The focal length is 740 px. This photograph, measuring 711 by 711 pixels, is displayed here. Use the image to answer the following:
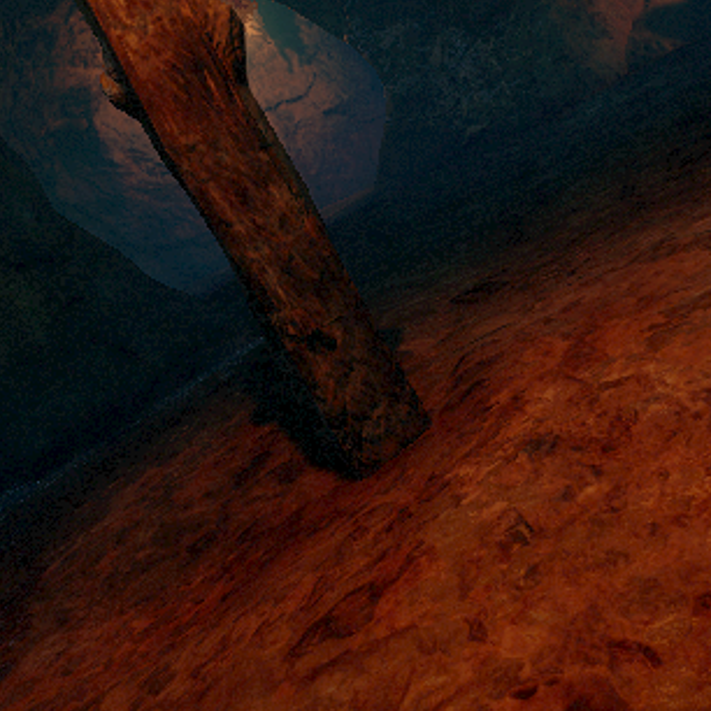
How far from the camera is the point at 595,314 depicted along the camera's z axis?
7.60ft

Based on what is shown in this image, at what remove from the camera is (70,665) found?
2192 millimetres

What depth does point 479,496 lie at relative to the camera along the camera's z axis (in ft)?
5.30

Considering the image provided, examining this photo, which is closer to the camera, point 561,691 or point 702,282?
point 561,691

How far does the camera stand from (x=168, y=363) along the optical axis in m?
5.75

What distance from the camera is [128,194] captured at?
14.1m

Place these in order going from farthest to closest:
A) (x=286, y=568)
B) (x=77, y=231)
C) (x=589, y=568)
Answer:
1. (x=77, y=231)
2. (x=286, y=568)
3. (x=589, y=568)

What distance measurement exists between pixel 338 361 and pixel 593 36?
268 inches

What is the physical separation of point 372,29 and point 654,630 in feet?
32.6

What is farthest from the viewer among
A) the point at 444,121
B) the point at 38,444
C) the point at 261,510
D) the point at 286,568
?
the point at 444,121

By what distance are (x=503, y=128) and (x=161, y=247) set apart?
8.89 m

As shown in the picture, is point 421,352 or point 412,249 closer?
point 421,352

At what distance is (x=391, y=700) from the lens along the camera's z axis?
1258 mm

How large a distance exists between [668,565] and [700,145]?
3.00 metres

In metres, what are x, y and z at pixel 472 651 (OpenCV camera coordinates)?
(0.18, 0.44, 1.25)

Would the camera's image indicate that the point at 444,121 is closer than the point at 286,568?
No

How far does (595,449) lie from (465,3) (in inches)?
291

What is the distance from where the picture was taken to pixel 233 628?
5.80 feet

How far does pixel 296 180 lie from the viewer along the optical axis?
227 cm

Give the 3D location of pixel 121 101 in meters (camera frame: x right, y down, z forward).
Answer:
(-0.72, -0.78, 2.17)

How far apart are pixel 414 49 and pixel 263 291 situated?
843 cm

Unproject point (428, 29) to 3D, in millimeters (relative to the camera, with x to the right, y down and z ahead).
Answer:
(944, -4198, 8964)

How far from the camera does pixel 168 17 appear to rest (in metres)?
1.84
